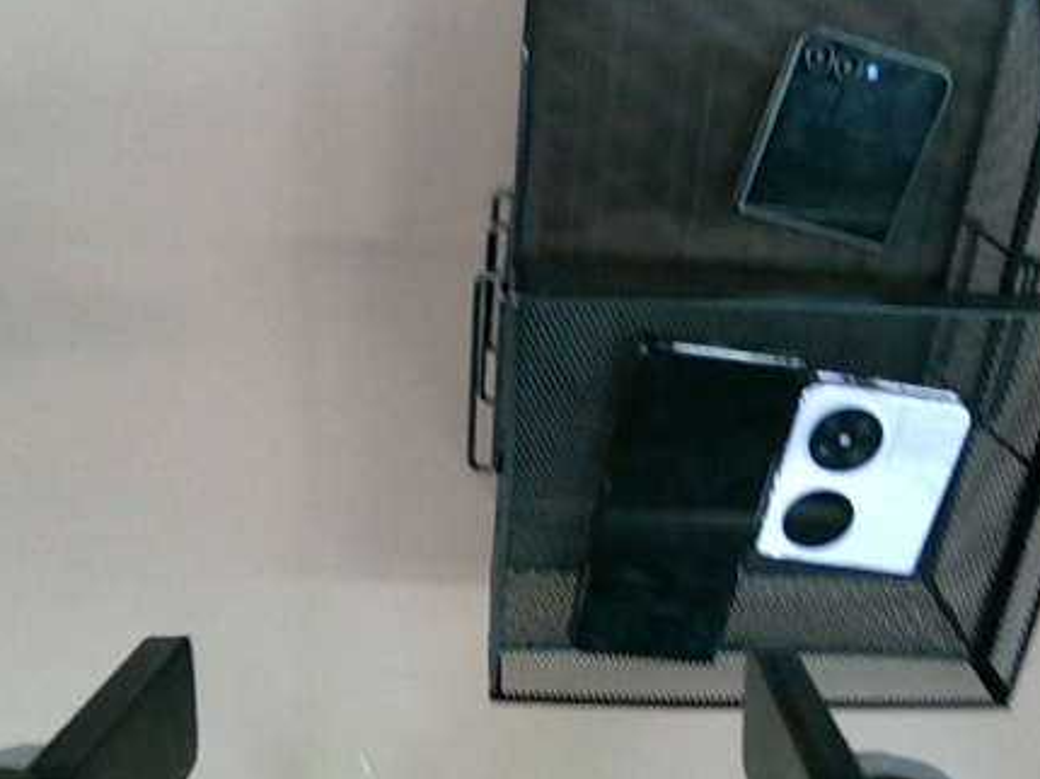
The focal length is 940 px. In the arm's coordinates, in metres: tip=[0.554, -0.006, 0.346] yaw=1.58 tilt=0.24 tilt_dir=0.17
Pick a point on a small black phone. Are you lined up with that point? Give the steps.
Small black phone: pixel (847, 136)
Spot straight below the gripper: (486, 209)
Gap right in the image ≈ 0.164 m
Gap up in the image ≈ 0.045 m
Image right, in the arm's axes = (cos(yaw), sin(yaw)) = (cos(1.58), sin(1.58)) = (-0.009, 1.000)
Image up, in the arm's axes = (-sin(yaw), cos(yaw)) = (-1.000, -0.009)
Move = gap right × image right + gap up × image up = 0.164 × (-0.009, 1.000) + 0.045 × (-1.000, -0.009) = (-0.046, 0.164) m
Target = tip + move = (0.554, -0.006) + (-0.046, 0.164) = (0.508, 0.158) m
Distance to move = √((-0.046)² + 0.164²) = 0.170 m
Lined up (within 0.02 m)? 0.170 ≥ 0.02, so no
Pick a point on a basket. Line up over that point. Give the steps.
Basket: pixel (516, 306)
Spot straight below the gripper: (486, 209)
Gap right in the image ≈ 0.012 m
Gap up in the image ≈ -0.001 m
Image right, in the arm's axes = (cos(yaw), sin(yaw)) = (cos(1.58), sin(1.58)) = (-0.009, 1.000)
Image up, in the arm's axes = (-sin(yaw), cos(yaw)) = (-1.000, -0.009)
Move = gap right × image right + gap up × image up = 0.012 × (-0.009, 1.000) + (-0.001) × (-1.000, -0.009) = (0.001, 0.012) m
Target = tip + move = (0.554, -0.006) + (0.001, 0.012) = (0.555, 0.006) m
Distance to move = √(0.001² + 0.012²) = 0.012 m
Lined up before moving (within 0.02 m)? 0.012 < 0.02, so yes
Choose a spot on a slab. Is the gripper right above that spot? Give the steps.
Slab: pixel (668, 499)
Spot straight below the gripper: (486, 209)
Gap right in the image ≈ 0.075 m
Gap up in the image ≈ -0.096 m
Image right, in the arm's axes = (cos(yaw), sin(yaw)) = (cos(1.58), sin(1.58)) = (-0.009, 1.000)
Image up, in the arm's axes = (-sin(yaw), cos(yaw)) = (-1.000, -0.009)
Move = gap right × image right + gap up × image up = 0.075 × (-0.009, 1.000) + (-0.096) × (-1.000, -0.009) = (0.095, 0.076) m
Target = tip + move = (0.554, -0.006) + (0.095, 0.076) = (0.649, 0.070) m
Distance to move = √(0.095² + 0.076²) = 0.122 m
Lined up (within 0.02 m)? 0.122 ≥ 0.02, so no
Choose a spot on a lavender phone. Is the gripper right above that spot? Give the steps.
Lavender phone: pixel (862, 475)
Spot straight below the gripper: (486, 209)
Gap right in the image ≈ 0.158 m
Gap up in the image ≈ -0.086 m
Image right, in the arm's axes = (cos(yaw), sin(yaw)) = (cos(1.58), sin(1.58)) = (-0.009, 1.000)
Image up, in the arm's axes = (-sin(yaw), cos(yaw)) = (-1.000, -0.009)
Move = gap right × image right + gap up × image up = 0.158 × (-0.009, 1.000) + (-0.086) × (-1.000, -0.009) = (0.085, 0.159) m
Target = tip + move = (0.554, -0.006) + (0.085, 0.159) = (0.639, 0.153) m
Distance to move = √(0.085² + 0.159²) = 0.180 m
Lined up (within 0.02 m)? 0.180 ≥ 0.02, so no
